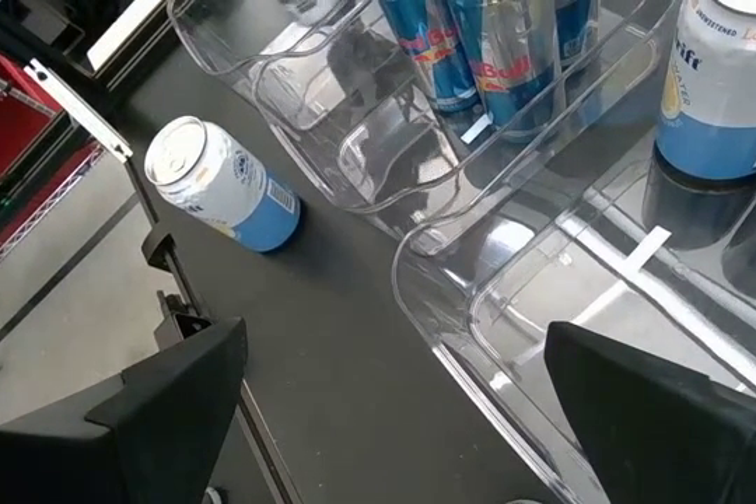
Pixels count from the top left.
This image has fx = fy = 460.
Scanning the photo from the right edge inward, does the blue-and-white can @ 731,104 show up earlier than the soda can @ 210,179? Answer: yes
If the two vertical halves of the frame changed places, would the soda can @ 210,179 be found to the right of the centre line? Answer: yes
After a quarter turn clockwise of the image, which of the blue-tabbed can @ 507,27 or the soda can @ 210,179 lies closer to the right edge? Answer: the blue-tabbed can
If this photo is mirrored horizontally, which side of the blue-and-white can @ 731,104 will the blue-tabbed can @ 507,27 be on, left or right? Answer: right
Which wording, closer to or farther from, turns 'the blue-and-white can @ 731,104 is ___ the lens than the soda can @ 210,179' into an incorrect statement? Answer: farther from
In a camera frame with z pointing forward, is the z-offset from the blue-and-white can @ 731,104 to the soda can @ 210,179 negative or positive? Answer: positive
